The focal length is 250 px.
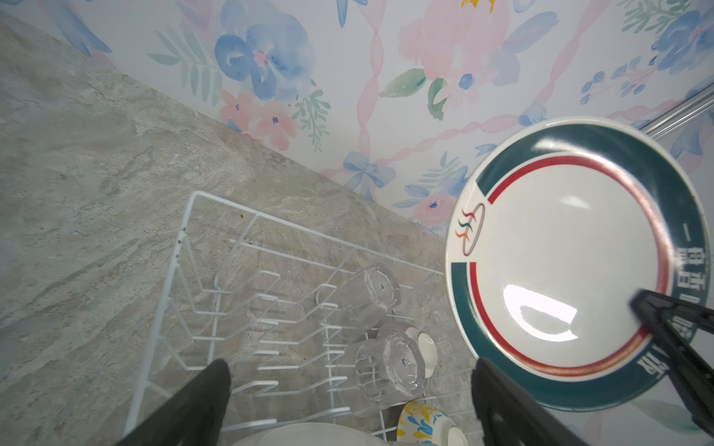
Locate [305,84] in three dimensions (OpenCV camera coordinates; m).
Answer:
(-0.084, -0.243, 0.449)

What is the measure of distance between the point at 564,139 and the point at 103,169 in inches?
18.18

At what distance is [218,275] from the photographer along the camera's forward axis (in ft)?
1.054

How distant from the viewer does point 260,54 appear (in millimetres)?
406

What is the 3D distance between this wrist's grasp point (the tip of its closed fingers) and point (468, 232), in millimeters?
117

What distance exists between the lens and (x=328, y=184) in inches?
23.40

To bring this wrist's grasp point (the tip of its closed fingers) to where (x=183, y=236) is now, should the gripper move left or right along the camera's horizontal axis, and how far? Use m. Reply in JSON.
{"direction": "left", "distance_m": 0.137}

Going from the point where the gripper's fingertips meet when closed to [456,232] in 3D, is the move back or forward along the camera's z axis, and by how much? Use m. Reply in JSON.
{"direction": "forward", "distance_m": 0.068}

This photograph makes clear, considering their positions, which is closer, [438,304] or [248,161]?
[248,161]

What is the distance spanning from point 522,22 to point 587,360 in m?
0.505

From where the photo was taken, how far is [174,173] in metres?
0.358

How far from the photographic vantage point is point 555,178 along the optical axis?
6.80 inches

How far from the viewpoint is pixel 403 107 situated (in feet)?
1.676

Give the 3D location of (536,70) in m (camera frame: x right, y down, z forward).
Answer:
(0.365, -0.293, 0.491)

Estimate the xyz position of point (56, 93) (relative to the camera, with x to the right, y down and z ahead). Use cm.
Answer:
(-36.9, -16.0, 31.2)

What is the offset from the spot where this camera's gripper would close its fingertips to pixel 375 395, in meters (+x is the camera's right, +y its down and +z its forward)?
(0.028, 0.128, 0.194)

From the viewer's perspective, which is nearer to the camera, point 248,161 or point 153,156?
point 153,156

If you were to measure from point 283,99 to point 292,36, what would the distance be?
98 millimetres

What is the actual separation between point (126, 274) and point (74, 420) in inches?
4.69

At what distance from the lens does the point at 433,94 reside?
0.499 m

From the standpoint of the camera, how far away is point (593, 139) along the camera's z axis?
16.6 cm

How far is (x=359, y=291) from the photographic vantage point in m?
0.335

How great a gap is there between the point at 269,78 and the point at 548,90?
56.6cm

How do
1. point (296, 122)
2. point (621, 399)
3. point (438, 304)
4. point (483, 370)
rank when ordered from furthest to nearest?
1. point (438, 304)
2. point (296, 122)
3. point (621, 399)
4. point (483, 370)

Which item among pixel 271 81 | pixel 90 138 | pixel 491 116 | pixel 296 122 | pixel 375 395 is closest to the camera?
pixel 375 395

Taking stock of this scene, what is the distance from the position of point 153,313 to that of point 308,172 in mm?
384

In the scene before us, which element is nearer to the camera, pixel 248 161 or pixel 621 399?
pixel 621 399
